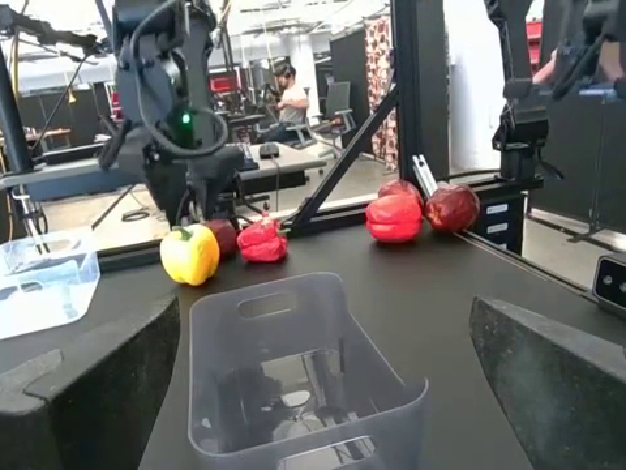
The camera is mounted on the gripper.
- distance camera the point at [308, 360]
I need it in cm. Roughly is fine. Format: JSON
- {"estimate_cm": 41}
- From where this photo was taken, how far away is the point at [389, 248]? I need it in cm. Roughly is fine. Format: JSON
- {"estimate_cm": 68}
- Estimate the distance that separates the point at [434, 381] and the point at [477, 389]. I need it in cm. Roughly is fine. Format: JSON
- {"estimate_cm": 3}
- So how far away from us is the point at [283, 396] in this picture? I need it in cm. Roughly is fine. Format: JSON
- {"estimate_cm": 36}
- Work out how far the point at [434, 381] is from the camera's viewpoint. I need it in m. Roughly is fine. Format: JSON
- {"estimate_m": 0.36}
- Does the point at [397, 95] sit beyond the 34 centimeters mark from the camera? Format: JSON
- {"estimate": true}
